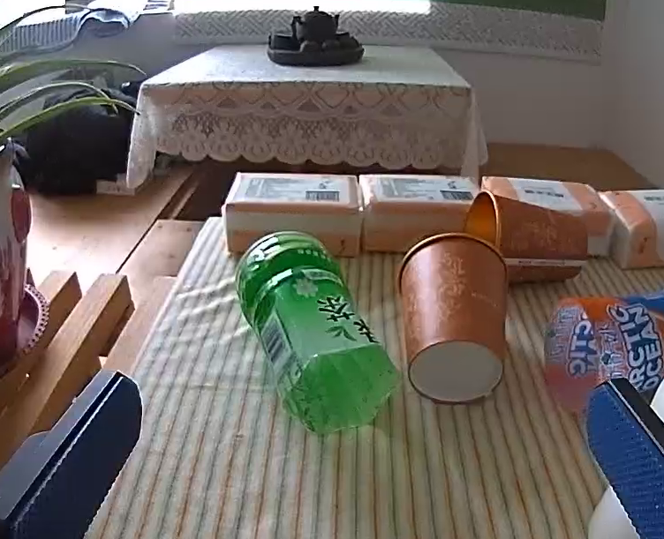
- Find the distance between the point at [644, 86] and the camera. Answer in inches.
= 58.7
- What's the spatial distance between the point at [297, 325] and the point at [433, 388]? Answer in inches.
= 3.4
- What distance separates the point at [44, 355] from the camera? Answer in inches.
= 14.3
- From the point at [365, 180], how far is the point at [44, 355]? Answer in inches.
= 12.5
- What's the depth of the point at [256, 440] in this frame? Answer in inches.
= 11.0
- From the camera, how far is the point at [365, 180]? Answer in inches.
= 19.6
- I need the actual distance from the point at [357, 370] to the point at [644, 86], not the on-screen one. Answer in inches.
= 67.2
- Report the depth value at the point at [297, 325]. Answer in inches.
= 11.0
